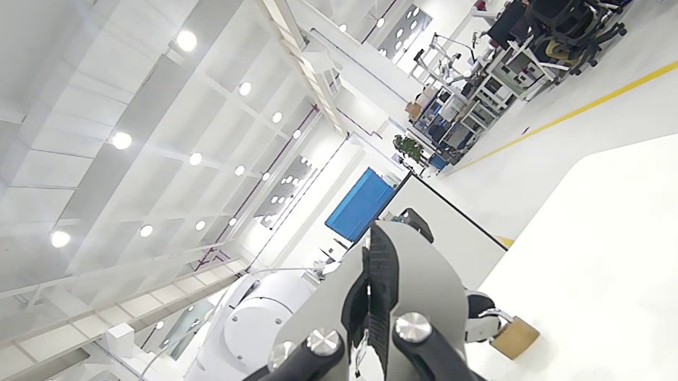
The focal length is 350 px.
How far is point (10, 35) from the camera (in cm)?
266.6
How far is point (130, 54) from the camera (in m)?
3.543
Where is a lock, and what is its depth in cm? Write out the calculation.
Pixel: (516, 337)
Edges: (494, 347), (516, 316)
Size in the image = sqrt((516 - 494)**2 + (347 - 316)**2) = 38 px
Actual size ~ 4.1 cm
Distance = focal length * actual size / size in the image = 350 * 4.1 / 38 = 37.8 cm
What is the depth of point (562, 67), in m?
3.858
